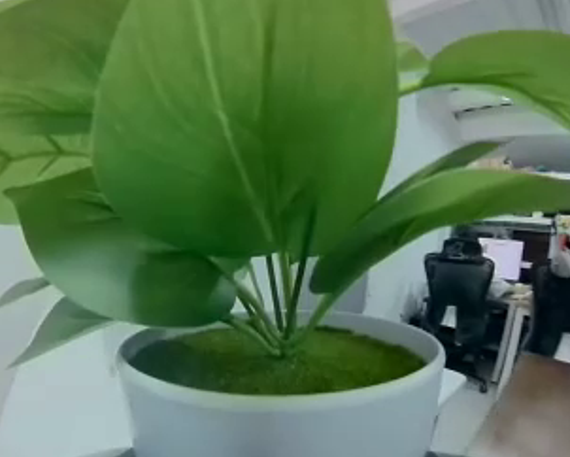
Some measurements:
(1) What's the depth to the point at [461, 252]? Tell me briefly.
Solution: About 179 centimeters.
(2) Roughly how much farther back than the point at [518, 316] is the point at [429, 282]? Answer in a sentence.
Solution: The point at [429, 282] is 46 centimeters farther back.
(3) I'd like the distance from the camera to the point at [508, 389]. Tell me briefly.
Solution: Looks like 35 centimeters.
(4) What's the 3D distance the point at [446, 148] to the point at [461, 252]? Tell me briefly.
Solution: Around 169 centimeters.
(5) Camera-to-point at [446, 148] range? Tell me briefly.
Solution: Around 300 centimeters.
